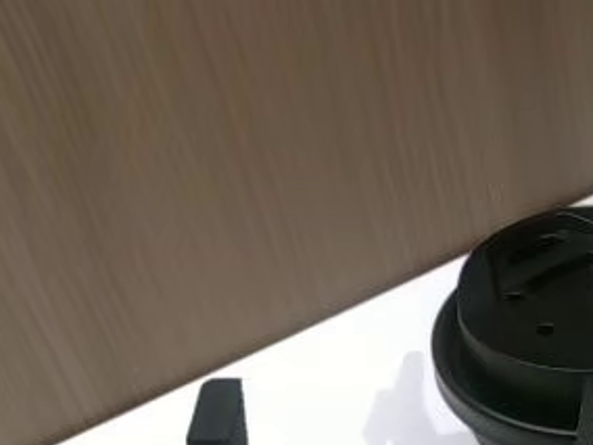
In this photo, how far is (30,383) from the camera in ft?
1.34

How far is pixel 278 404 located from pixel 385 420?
60 mm

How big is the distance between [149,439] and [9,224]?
0.12 m

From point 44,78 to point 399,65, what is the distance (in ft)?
0.57

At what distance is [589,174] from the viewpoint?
0.50 metres

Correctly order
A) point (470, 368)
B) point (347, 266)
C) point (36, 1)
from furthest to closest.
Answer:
point (347, 266), point (36, 1), point (470, 368)

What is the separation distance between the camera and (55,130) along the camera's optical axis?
1.232 feet

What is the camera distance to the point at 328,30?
409 mm

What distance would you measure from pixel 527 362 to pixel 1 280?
26.7 centimetres

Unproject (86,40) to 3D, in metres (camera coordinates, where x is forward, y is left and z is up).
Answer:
(0.369, 0.090, 0.079)

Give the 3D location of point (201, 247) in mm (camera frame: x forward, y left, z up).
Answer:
(417, 46, -12)

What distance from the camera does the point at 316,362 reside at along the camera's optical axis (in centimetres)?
43.2

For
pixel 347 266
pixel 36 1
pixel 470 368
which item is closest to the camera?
pixel 470 368

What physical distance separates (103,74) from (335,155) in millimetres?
122

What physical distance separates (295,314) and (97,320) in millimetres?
105

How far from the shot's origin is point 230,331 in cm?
44.2

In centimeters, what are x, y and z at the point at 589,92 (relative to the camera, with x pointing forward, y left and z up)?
(47.1, -17.4, 7.7)

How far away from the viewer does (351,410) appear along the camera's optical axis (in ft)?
1.28

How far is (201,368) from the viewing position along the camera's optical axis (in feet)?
1.46

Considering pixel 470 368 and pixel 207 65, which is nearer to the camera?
pixel 470 368

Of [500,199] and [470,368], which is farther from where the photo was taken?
[500,199]

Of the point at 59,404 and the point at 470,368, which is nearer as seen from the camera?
the point at 470,368

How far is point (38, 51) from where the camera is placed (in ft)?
1.19
